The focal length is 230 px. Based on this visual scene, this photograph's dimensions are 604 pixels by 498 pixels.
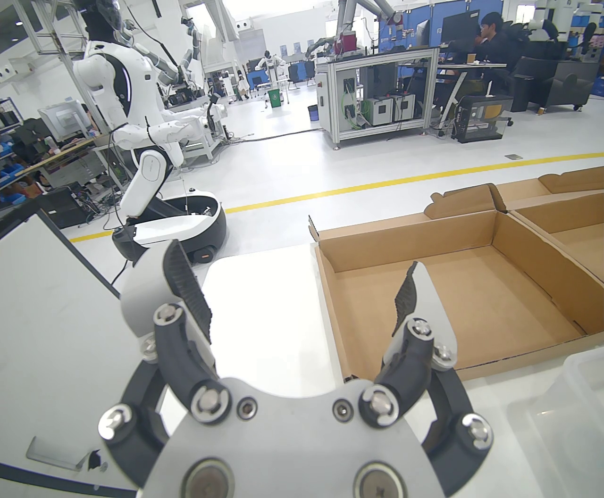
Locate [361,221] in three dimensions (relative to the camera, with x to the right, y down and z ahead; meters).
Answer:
(0.503, -0.221, 1.664)

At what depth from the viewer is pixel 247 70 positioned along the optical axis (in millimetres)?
5412

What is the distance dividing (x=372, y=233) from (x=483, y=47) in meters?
3.51

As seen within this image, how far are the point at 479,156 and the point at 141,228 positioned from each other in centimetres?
298.3

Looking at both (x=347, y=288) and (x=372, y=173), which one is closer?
(x=347, y=288)

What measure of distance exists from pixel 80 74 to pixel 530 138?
3771 millimetres

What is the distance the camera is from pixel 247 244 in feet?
5.54

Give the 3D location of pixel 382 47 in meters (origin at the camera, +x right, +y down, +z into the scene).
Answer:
(1.170, -2.658, 2.780)

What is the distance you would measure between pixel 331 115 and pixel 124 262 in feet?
8.56

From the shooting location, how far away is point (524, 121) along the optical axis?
8.470 feet

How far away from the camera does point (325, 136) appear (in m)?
3.21

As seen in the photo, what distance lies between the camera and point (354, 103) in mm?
2623

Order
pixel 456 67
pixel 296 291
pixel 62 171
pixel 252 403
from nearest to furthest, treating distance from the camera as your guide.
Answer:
pixel 252 403 < pixel 296 291 < pixel 456 67 < pixel 62 171

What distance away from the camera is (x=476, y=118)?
7.636 ft

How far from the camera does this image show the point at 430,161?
2.18m

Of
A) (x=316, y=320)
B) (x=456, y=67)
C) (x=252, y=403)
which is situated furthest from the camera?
(x=456, y=67)

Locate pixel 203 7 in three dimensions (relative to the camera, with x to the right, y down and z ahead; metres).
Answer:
(-1.920, -5.217, 4.399)

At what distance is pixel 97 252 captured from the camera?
1984 millimetres

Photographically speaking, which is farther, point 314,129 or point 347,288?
point 314,129

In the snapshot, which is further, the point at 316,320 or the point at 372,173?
the point at 372,173

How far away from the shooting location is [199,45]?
11.063 ft

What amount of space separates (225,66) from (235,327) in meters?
6.77

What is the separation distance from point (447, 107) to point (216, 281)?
3311mm
